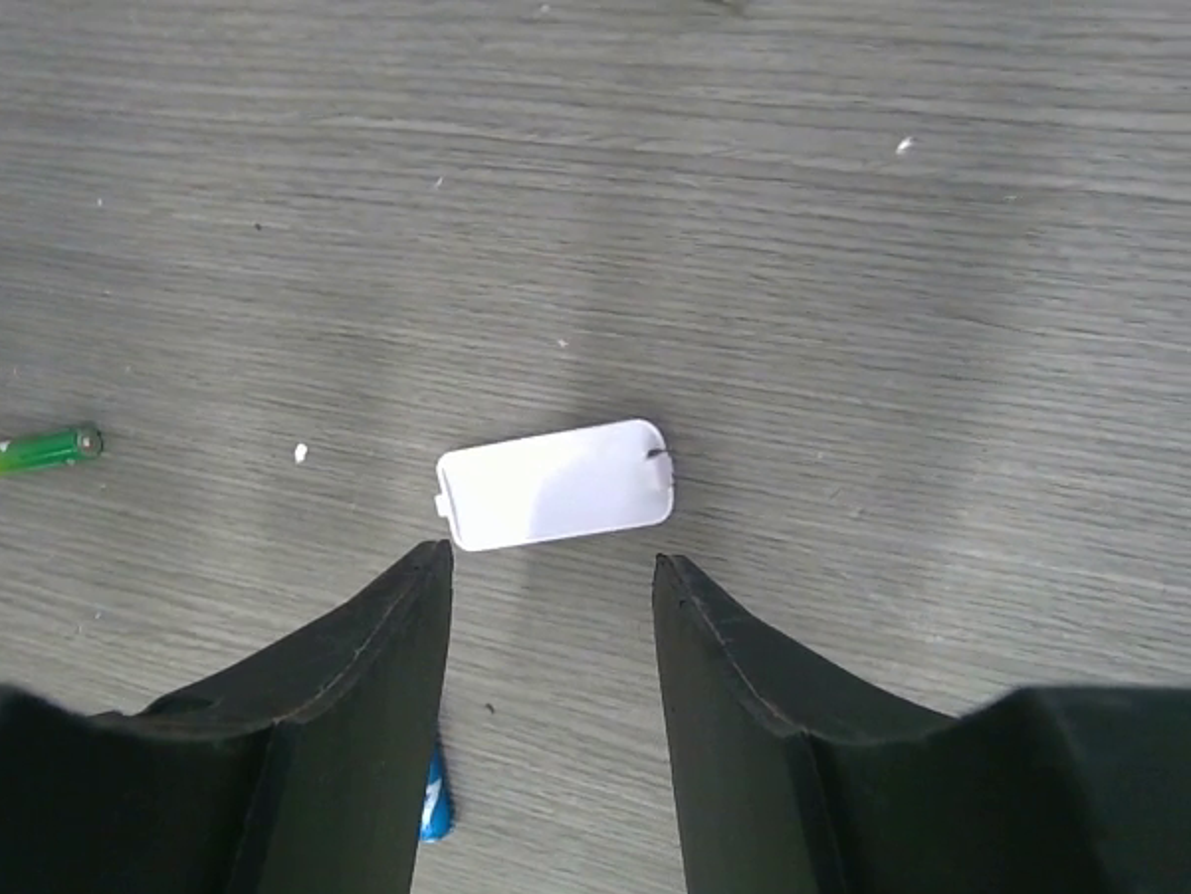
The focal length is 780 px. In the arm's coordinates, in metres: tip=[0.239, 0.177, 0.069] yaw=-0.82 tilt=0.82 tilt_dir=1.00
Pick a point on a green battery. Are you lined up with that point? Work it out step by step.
Green battery: pixel (36, 452)
Going straight down, the gripper lands at: (604, 529)
Offset right in the picture ≈ -0.171 m
Offset up in the picture ≈ 0.016 m
Picture right, in the arm's axes = (cos(yaw), sin(yaw)) = (cos(-0.82), sin(-0.82)) = (0.682, -0.731)
Picture up, in the arm's axes = (-sin(yaw), cos(yaw)) = (0.731, 0.682)
Move = offset right * picture right + offset up * picture up = -0.171 * (0.682, -0.731) + 0.016 * (0.731, 0.682) = (-0.105, 0.136) m
New position = tip + move = (0.239, 0.177) + (-0.105, 0.136) = (0.134, 0.313) m
Length of the move = sqrt((-0.105)^2 + 0.136^2) = 0.172 m
Lined up (within 0.02 m)? 0.172 >= 0.02, so no
